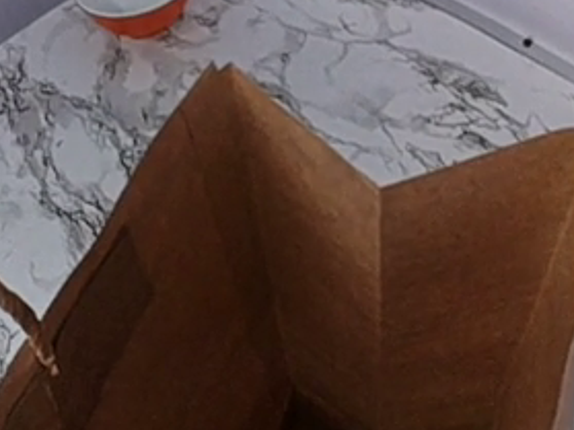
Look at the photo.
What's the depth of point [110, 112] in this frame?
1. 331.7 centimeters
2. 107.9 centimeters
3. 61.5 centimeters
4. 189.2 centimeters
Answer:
3
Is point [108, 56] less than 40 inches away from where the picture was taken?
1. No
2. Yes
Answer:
2
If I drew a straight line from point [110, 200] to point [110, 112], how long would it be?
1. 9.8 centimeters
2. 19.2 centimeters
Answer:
1
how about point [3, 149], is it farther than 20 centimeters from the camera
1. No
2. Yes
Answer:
2
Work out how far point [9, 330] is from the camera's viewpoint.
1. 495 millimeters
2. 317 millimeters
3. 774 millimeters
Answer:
1
